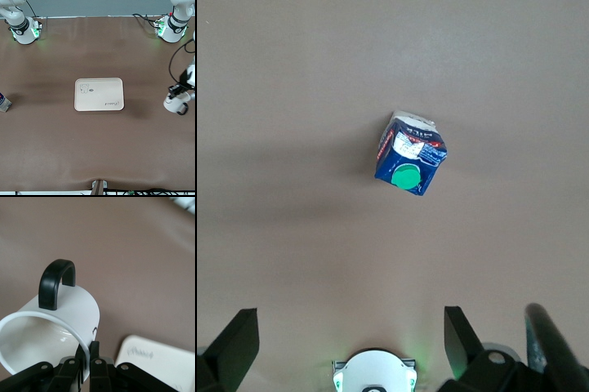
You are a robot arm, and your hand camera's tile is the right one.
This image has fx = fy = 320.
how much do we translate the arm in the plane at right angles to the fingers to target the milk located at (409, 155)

right by 0.056 m; up by 0.084 m

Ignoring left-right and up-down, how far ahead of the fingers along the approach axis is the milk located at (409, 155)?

around 0.209 m

